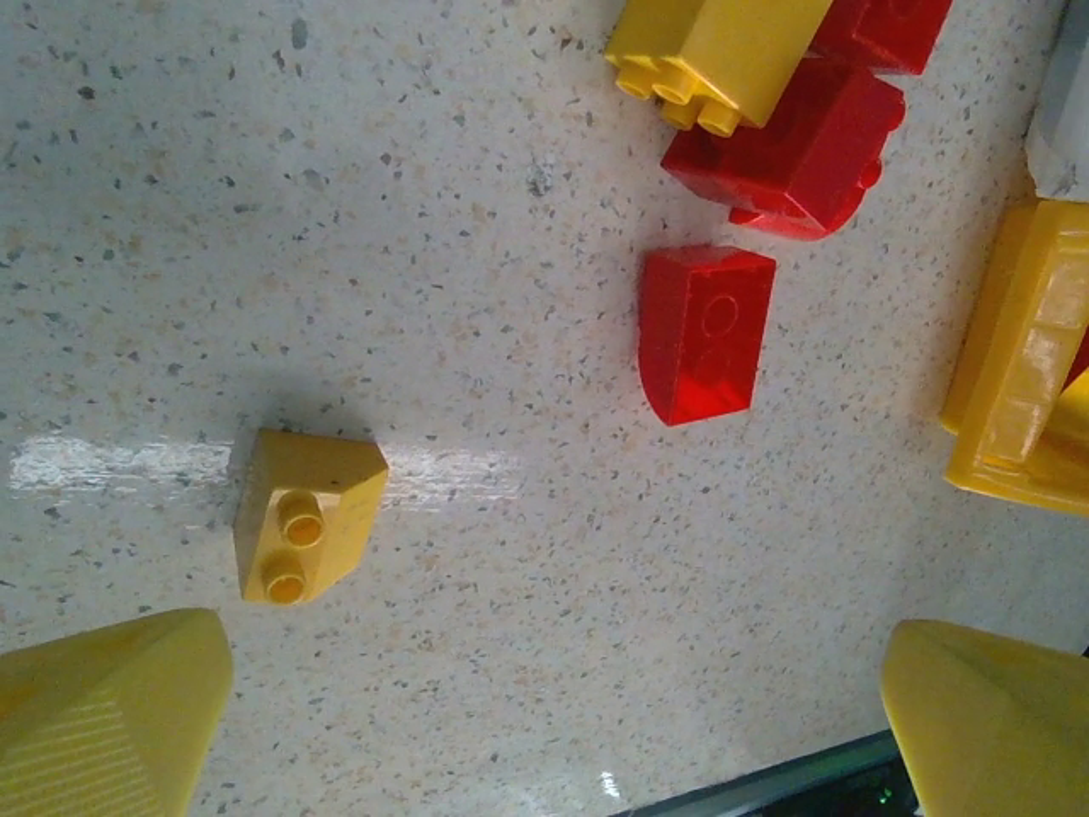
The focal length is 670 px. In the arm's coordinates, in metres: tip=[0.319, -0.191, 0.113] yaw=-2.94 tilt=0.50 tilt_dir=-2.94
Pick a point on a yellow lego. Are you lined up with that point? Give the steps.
Yellow lego: pixel (312, 494)
Going straight down, the gripper lands at: (367, 382)
Offset right in the image: about -0.021 m
Offset up in the image: about -0.011 m
Image right, in the arm's axes = (cos(yaw), sin(yaw)) = (cos(-2.94), sin(-2.94)) = (-0.980, -0.200)
Image up, in the arm's axes = (-sin(yaw), cos(yaw)) = (0.200, -0.980)
Move = offset right * image right + offset up * image up = -0.021 * (-0.980, -0.200) + (-0.011) * (0.200, -0.980) = (0.018, 0.015) m
Goal = tip + move = (0.319, -0.191) + (0.018, 0.015) = (0.337, -0.176) m
Length of the move = sqrt(0.018^2 + 0.015^2) = 0.023 m
Lined up (within 0.02 m)? 0.023 >= 0.02, so no
